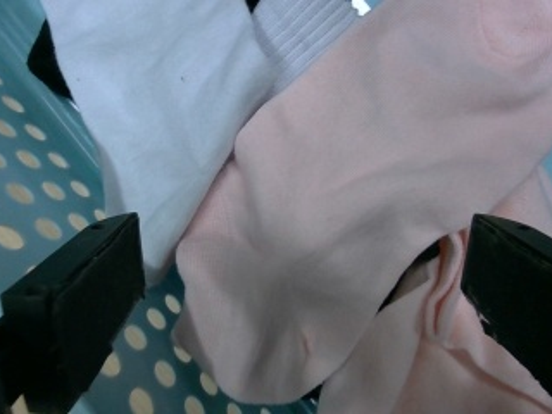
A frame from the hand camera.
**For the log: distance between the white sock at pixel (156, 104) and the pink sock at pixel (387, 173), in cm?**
8.7 centimetres

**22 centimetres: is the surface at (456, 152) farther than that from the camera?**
No

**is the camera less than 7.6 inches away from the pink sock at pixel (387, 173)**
Yes

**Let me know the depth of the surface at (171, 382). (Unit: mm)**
120 millimetres

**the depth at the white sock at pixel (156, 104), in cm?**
13.8 centimetres

